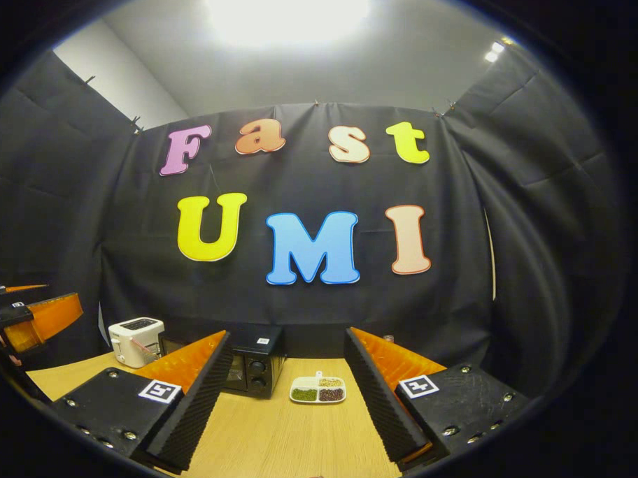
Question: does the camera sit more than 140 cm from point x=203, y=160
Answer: No.

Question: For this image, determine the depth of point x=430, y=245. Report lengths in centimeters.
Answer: 76.5 cm.

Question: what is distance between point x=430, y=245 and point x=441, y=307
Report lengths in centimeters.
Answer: 26.1 cm.

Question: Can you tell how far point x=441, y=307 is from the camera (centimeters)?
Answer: 70.9 cm.

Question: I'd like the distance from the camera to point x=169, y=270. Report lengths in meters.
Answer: 0.708 m.

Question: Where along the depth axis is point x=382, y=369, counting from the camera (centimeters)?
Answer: 9.1 cm.

